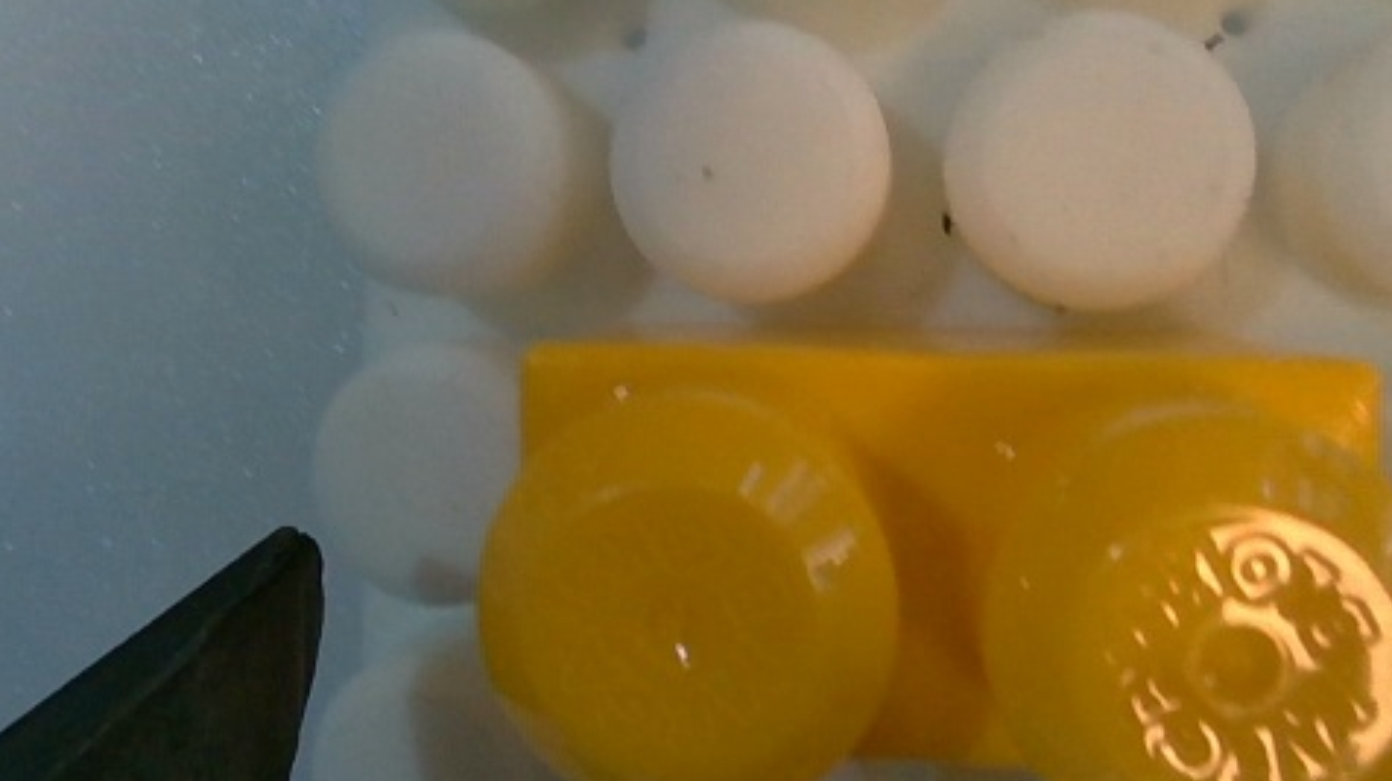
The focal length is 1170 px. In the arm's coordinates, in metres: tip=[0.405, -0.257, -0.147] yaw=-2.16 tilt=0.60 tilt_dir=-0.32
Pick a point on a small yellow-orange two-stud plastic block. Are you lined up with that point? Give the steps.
Small yellow-orange two-stud plastic block: at (1136, 577)
Going straight down, the gripper lands at: (790, 578)
Offset right in the picture ≈ 0.021 m
Offset up in the picture ≈ 0.006 m
Picture right, in the arm's axes = (cos(yaw), sin(yaw)) = (cos(-2.16), sin(-2.16)) = (-0.556, -0.831)
Picture up, in the arm's axes = (-sin(yaw), cos(yaw)) = (0.831, -0.556)
Move = offset right × picture right + offset up × picture up = 0.021 × (-0.556, -0.831) + 0.006 × (0.831, -0.556) = (-0.007, -0.021) m
Goal = tip + move = (0.405, -0.257) + (-0.007, -0.021) = (0.398, -0.278) m
Distance to move = √((-0.007)² + (-0.021)²) = 0.022 m
Lined up (within 0.02 m)? 0.022 ≥ 0.02, so no
